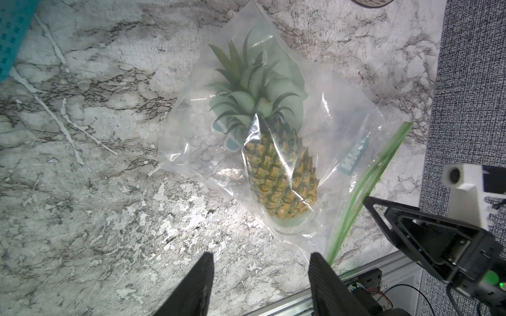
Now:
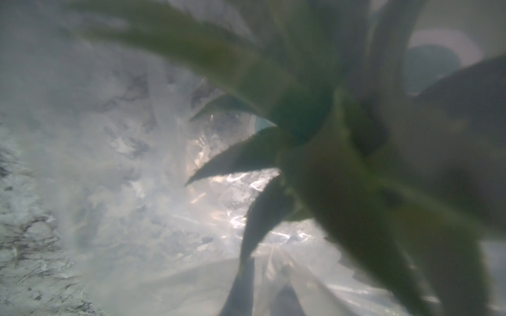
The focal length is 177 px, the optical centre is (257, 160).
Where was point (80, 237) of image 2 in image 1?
[97, 245]
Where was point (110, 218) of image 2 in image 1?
[114, 230]
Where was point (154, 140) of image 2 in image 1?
[138, 183]
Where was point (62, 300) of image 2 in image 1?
[75, 305]
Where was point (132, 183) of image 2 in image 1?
[127, 207]
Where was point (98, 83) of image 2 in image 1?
[117, 164]
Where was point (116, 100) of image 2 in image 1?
[123, 169]
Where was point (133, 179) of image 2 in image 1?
[128, 204]
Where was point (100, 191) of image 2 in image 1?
[111, 213]
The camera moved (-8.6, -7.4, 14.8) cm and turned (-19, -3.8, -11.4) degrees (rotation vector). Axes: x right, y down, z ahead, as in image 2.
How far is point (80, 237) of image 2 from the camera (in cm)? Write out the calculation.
In image 1: (97, 245)
Lens distortion: small
With the camera's turn undone = (97, 245) rotated by (19, 3.8, 11.4) degrees = (120, 151)
Disparity in y = 151 - 237 = -86 px
Pixels from centre = 151 - 160 = -9 px
Depth = (focal length × move down - pixels from centre × move ahead) / disparity = (177 × (-7.4) - (-9) × 14.8) / (-86) = (-1309.8 - (-133.2)) / (-86) = -1176.6 / (-86) = 13.7 cm
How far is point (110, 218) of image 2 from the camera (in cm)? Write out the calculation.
In image 1: (114, 230)
Lens distortion: small
With the camera's turn undone = (114, 230) rotated by (19, 3.8, 11.4) degrees = (134, 141)
Disparity in y = 141 - 218 = -77 px
Pixels from centre = 141 - 160 = -19 px
Depth = (focal length × move down - pixels from centre × move ahead) / disparity = (177 × (-7.4) - (-19) × 14.8) / (-77) = (-1309.8 - (-281.2)) / (-77) = -1028.6 / (-77) = 13.4 cm
